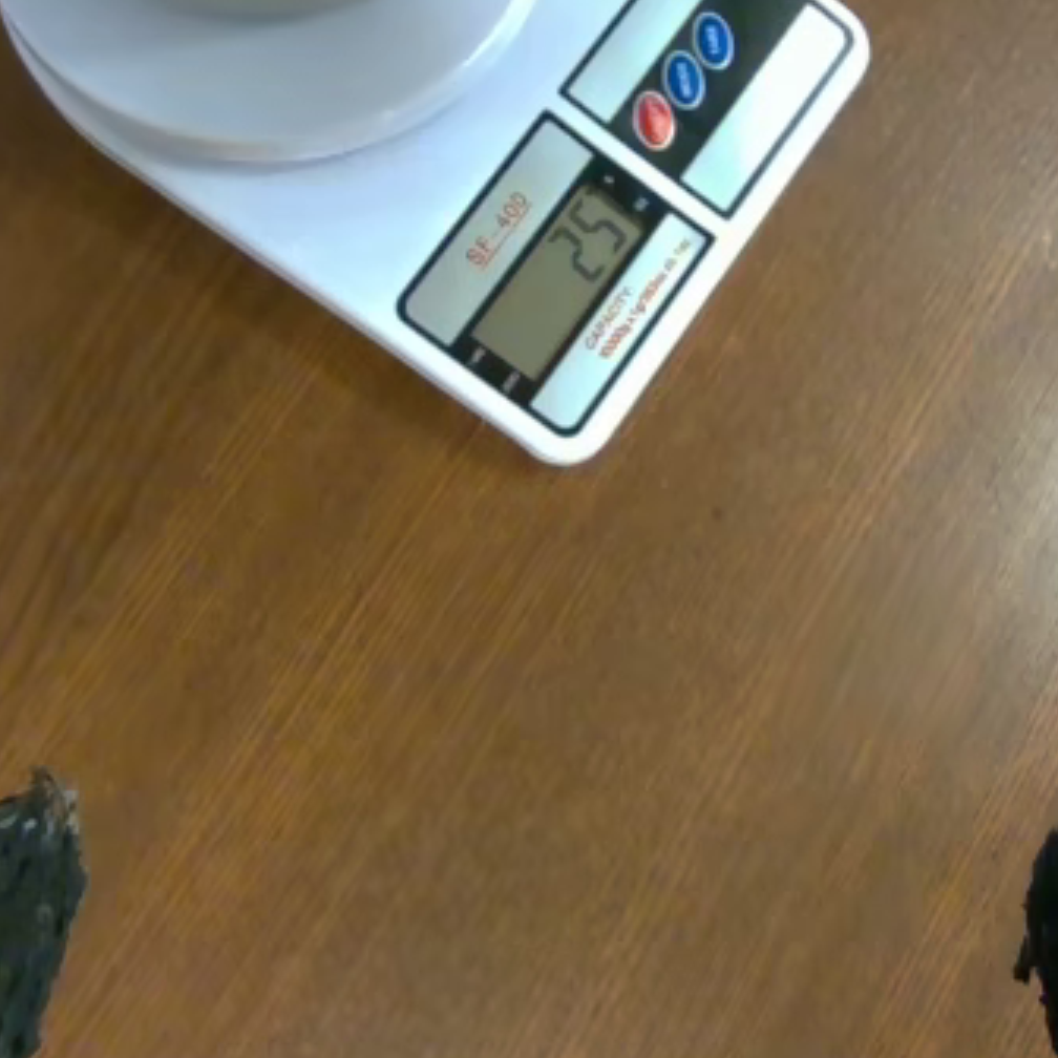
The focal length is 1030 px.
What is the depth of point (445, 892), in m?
0.26
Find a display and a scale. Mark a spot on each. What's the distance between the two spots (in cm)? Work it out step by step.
Display: at (593, 234), depth ≈ 26.6 cm
Scale: at (495, 149), depth ≈ 26.4 cm
Gap across the image ≈ 3.3 cm
Depth gap = 26.6 - 26.4 = 0.2 cm
Straight-line distance = √(gap across the image² + depth gap²) = √(3.3² + 0.2²) = 3.3 cm
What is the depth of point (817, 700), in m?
0.27
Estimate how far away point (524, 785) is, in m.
0.26
